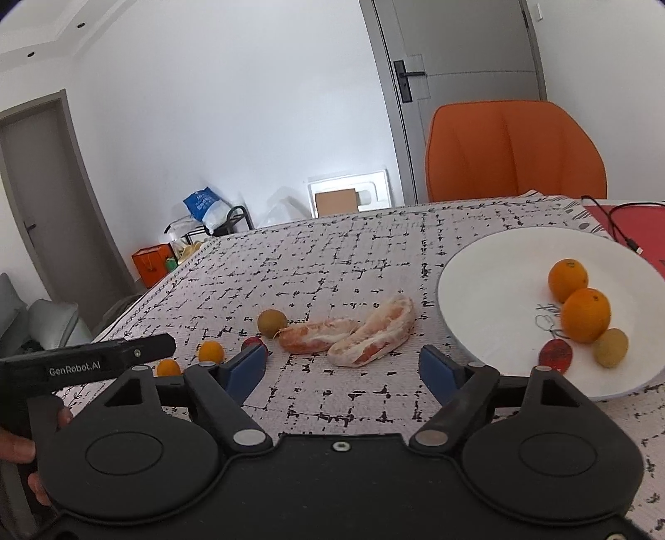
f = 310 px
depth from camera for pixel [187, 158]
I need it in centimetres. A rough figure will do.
approx. 184cm

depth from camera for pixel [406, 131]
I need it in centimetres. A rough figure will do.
approx. 148cm

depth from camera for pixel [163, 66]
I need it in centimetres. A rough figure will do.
approx. 148cm

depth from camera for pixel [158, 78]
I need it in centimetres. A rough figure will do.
approx. 153cm

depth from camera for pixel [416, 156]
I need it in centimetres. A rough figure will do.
approx. 154cm

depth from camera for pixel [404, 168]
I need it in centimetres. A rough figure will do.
approx. 159cm

